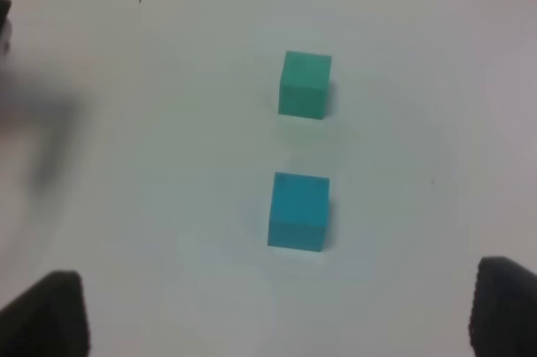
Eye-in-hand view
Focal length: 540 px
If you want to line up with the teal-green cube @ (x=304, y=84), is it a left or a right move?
right

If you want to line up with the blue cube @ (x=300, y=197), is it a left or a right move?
right

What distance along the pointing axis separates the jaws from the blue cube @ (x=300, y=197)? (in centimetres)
25 cm

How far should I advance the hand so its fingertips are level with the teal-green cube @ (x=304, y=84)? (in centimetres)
35 cm

